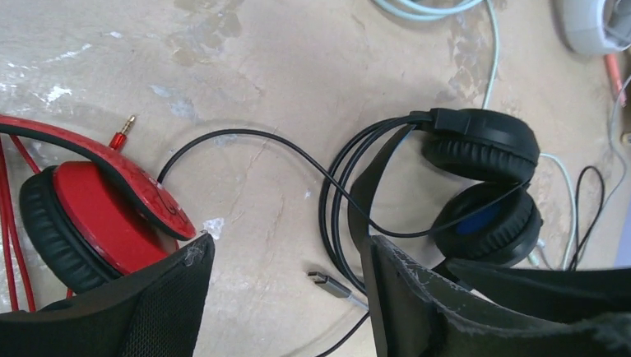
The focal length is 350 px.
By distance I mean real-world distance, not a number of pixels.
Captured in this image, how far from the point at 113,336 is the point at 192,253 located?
51mm

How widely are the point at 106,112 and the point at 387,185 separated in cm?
25.2

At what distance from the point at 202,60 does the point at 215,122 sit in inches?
1.79

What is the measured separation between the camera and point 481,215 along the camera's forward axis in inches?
13.68

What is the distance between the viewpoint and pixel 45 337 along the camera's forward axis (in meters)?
0.051

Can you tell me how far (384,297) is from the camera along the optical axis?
4.68 inches

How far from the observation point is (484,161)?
1.005 feet

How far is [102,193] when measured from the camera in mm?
170

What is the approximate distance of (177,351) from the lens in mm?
103

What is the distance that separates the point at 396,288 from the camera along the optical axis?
105 mm

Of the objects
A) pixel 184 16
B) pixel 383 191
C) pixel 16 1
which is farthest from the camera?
pixel 383 191

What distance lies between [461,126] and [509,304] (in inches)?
5.97

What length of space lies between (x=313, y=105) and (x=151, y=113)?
129mm

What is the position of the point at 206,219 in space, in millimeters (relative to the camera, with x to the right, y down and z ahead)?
(-84, 31, 269)

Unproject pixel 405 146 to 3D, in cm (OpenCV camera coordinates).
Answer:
(9.3, -3.3, 36.6)

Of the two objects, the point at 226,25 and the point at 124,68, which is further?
the point at 226,25

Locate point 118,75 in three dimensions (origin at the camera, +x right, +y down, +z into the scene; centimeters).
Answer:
(-13.0, -6.8, 23.1)

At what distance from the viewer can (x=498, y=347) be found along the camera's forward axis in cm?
4.9

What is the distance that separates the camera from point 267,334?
0.306 meters

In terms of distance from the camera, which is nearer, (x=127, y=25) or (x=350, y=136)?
(x=127, y=25)

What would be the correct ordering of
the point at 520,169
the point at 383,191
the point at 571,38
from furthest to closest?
the point at 571,38
the point at 383,191
the point at 520,169

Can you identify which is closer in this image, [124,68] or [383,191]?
[124,68]

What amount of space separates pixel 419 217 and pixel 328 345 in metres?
0.164
